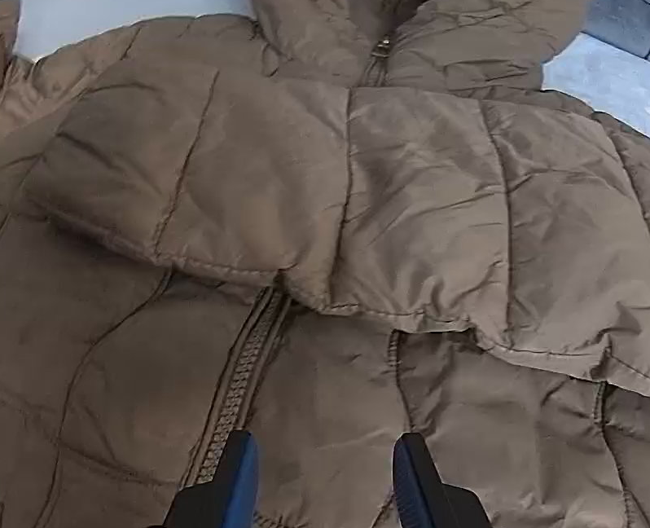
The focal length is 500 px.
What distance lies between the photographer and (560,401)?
0.566ft

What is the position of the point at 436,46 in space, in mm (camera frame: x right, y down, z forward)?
(74, -147, 306)

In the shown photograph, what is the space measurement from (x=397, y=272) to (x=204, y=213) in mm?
78

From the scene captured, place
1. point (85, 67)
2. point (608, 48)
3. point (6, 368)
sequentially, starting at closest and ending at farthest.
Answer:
point (6, 368), point (85, 67), point (608, 48)

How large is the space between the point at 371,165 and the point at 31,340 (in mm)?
160

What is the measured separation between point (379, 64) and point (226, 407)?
9.80 inches

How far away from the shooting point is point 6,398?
6.12 inches

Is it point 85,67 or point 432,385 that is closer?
point 432,385

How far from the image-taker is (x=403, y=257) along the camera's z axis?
7.22 inches

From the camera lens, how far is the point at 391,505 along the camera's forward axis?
147 millimetres

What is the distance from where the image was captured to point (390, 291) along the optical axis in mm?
179

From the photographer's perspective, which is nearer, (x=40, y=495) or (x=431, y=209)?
(x=40, y=495)

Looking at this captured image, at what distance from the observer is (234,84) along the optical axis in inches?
9.55

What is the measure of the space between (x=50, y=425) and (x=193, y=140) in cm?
13.3

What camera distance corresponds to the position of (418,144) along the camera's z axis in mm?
227

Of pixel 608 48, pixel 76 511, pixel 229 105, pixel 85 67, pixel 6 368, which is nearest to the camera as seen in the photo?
pixel 76 511

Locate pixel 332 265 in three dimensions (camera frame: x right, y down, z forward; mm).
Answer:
(3, 0, 186)

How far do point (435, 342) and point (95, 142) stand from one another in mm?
166

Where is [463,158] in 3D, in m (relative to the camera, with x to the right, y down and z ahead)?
(0.064, -0.049, 0.221)

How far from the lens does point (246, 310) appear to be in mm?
192

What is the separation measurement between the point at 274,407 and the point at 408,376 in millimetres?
50

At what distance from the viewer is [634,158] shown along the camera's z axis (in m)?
0.222

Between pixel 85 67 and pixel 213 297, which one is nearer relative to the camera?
pixel 213 297
